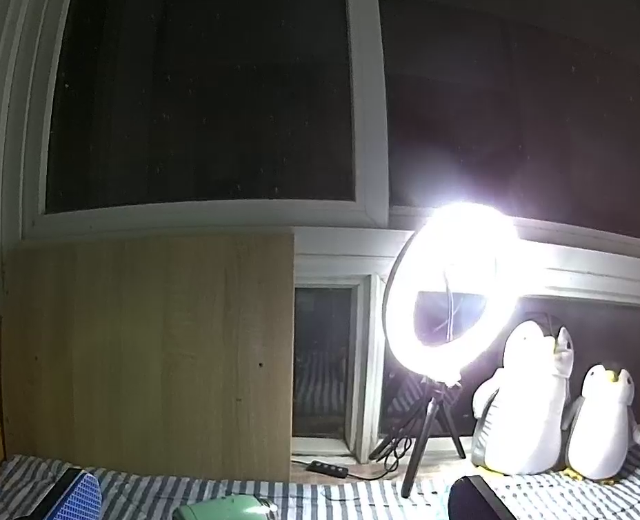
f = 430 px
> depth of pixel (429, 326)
69.8 cm
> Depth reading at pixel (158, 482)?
57.6 cm
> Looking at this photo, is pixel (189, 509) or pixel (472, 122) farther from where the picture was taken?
Pixel (472, 122)
